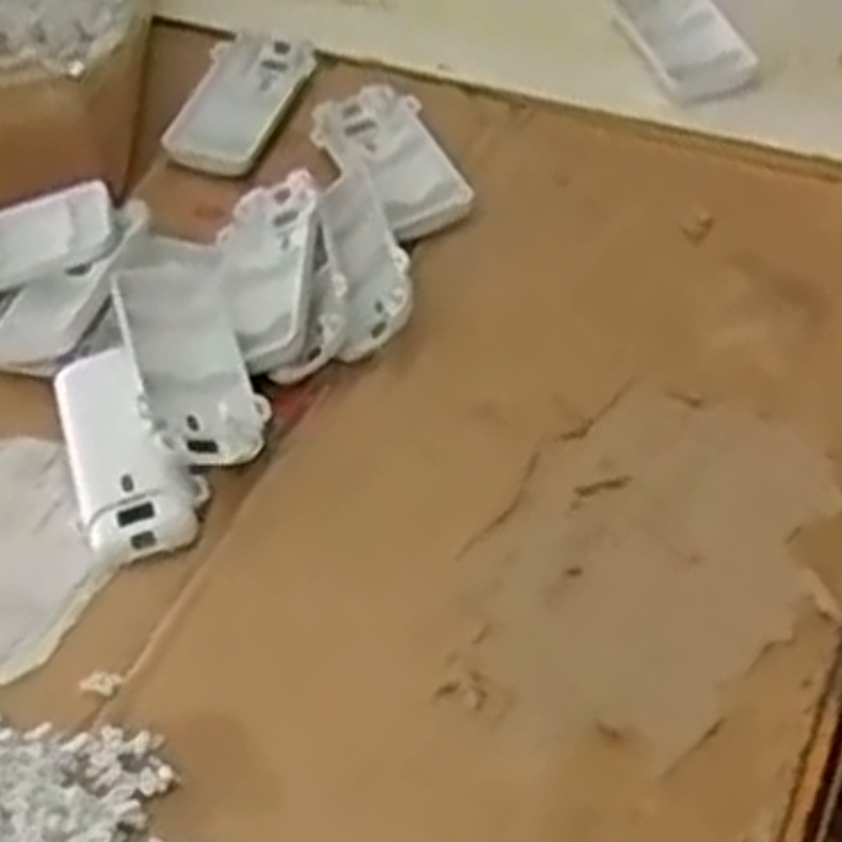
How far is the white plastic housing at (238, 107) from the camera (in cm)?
73.8
